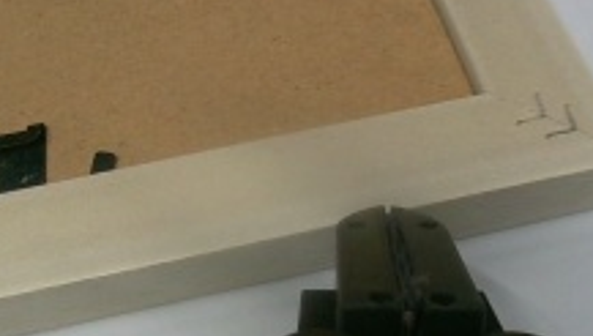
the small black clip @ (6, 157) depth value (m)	0.114
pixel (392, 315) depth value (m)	0.072
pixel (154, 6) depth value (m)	0.152
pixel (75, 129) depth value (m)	0.117
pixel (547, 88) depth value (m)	0.124
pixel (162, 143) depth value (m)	0.114
